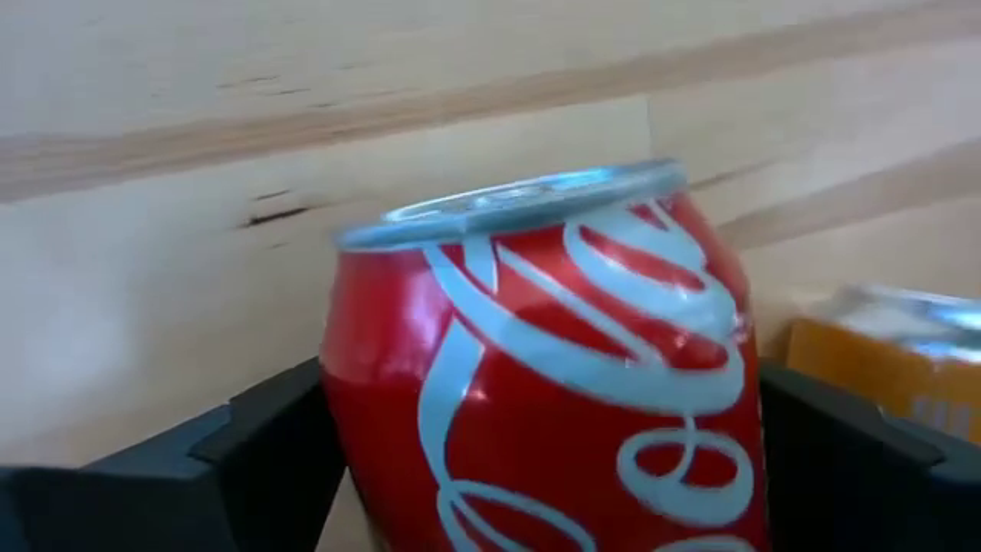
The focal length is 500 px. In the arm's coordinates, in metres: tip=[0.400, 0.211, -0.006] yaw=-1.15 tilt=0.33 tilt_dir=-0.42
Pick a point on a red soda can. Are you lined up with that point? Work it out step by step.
Red soda can: at (535, 382)
Going straight down, the gripper lands at: (539, 366)
Gap right in the image: about -0.016 m
Gap up in the image: about 0.013 m (measured parallel to the ground, though from here the point appears below the landing spot)
Image right, in the arm's axes = (cos(yaw), sin(yaw)) = (cos(-1.15), sin(-1.15)) = (0.408, -0.913)
Image up, in the arm's axes = (-sin(yaw), cos(yaw)) = (0.913, 0.408)
Move = gap right * image right + gap up * image up = -0.016 * (0.408, -0.913) + 0.013 * (0.913, 0.408) = (0.005, 0.020) m
Target = tip + move = (0.400, 0.211) + (0.005, 0.020) = (0.405, 0.231) m
Length of the move = sqrt(0.005^2 + 0.020^2) = 0.021 m
Lined up (within 0.02 m)? 0.021 >= 0.02, so no
